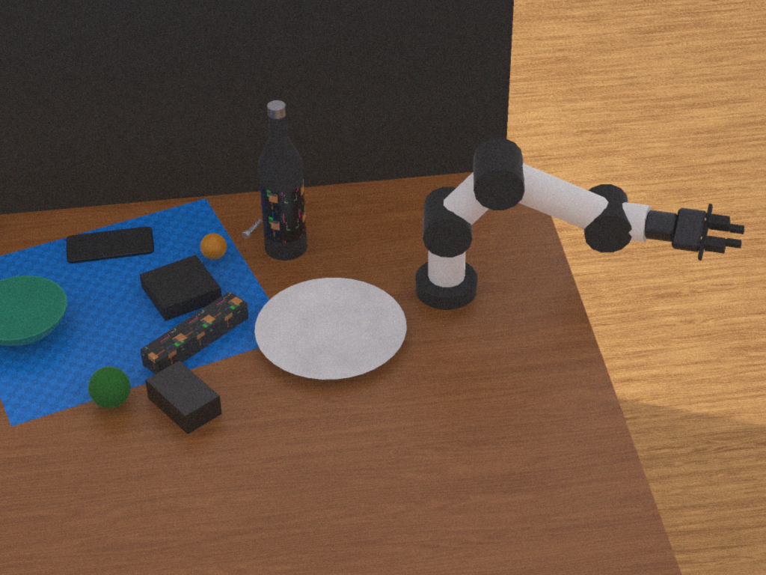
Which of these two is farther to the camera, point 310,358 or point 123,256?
point 123,256

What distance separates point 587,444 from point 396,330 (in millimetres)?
383

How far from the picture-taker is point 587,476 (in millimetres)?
2227

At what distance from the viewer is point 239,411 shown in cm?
234.0

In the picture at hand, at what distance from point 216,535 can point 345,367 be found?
38.2 cm

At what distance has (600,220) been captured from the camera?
2477mm

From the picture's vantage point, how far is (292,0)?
2.846 m

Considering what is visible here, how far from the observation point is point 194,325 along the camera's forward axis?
243.9 centimetres

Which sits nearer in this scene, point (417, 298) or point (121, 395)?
point (121, 395)

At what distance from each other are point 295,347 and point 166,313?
0.232 meters

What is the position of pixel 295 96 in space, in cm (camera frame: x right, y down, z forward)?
(-17.7, -38.3, 298.8)

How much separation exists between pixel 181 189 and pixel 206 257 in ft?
1.712

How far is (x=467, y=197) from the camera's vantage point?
7.850 ft

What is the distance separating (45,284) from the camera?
2.522 m

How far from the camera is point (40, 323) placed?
249.7 cm

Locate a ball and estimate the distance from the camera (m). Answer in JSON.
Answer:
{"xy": [213, 246], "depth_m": 2.595}

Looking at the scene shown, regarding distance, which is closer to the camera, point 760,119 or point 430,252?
point 430,252

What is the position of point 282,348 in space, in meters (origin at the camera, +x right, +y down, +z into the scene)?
(-0.165, 0.100, 2.435)

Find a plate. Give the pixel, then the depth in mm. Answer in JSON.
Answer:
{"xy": [331, 328], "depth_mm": 2479}
